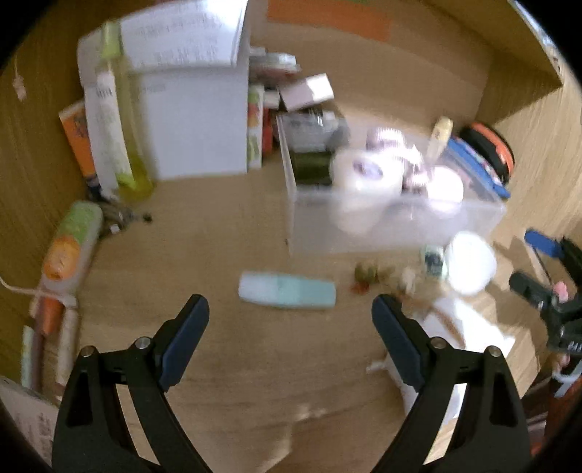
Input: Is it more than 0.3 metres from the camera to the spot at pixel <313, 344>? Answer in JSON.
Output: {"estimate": false}
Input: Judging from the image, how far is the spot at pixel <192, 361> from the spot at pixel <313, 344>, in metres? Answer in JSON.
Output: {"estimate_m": 0.085}
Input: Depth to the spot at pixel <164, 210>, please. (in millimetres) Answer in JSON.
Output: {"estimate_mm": 218}
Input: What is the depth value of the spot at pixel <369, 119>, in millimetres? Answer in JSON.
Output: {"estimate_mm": 373}
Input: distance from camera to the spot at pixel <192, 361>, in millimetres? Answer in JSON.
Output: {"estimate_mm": 123}
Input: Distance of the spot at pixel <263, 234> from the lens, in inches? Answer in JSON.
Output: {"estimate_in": 8.2}
